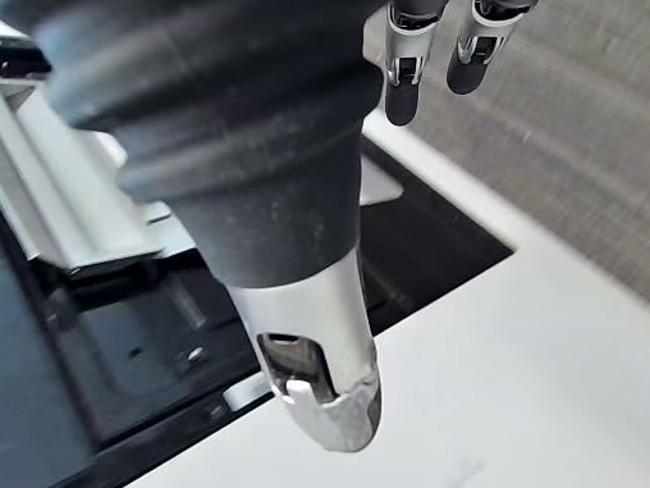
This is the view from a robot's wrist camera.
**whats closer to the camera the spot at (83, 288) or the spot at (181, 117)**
the spot at (181, 117)

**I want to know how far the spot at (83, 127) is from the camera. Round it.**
approx. 5 cm

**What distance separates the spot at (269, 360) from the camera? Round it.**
approx. 8 cm

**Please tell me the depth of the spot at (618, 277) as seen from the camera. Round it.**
approx. 55 cm

